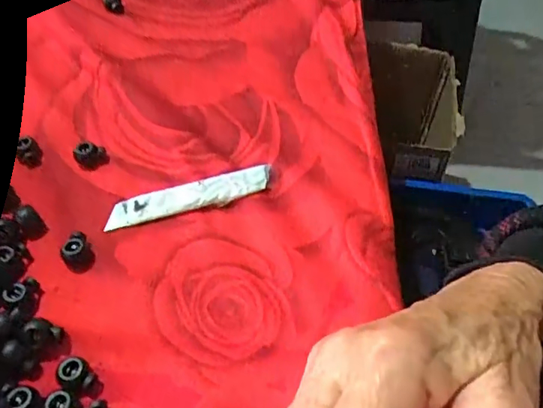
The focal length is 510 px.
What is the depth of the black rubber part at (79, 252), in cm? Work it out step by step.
Opposite edges: (69, 236), (88, 270)
Actual size ≈ 2.2 cm
Size in pixels = sqrt((88 - 69)^2 + (270 - 236)^2) = 39 px
Depth = focal length * actual size / size in pixels = 510 * 2.2 / 39 = 28.8 cm
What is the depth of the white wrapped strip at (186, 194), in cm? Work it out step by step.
Opposite edges: (108, 218), (269, 177)
Actual size ≈ 10.3 cm
Size in pixels = sqrt((269 - 108)^2 + (218 - 177)^2) = 166 px
Depth = focal length * actual size / size in pixels = 510 * 10.3 / 166 = 31.6 cm
